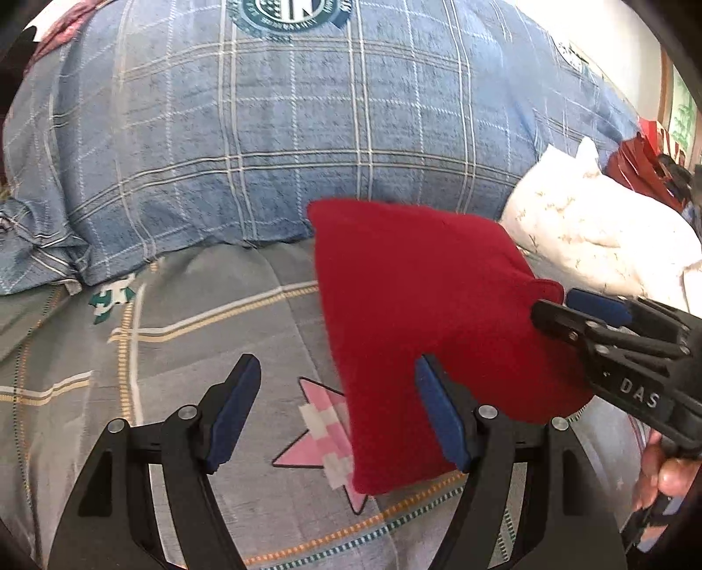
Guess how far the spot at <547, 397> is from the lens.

11.1 cm.

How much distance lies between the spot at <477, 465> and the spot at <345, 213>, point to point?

That's roughly 22.4 cm.

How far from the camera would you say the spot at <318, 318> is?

About 22.8 cm from the camera.

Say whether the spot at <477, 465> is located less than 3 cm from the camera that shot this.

no

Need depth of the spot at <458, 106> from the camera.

Estimated at 28.2 cm.

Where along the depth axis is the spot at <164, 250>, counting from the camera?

I'd estimate 29.0 cm.

